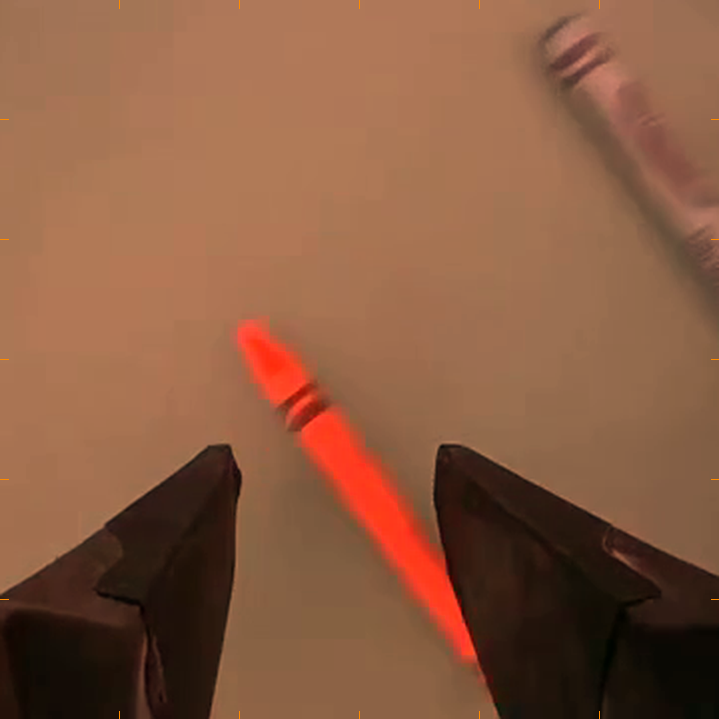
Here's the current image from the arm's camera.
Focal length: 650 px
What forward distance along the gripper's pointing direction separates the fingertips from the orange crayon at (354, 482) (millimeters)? 14
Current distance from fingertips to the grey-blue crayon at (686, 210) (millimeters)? 86
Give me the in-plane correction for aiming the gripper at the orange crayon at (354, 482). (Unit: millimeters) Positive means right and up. 5, -9
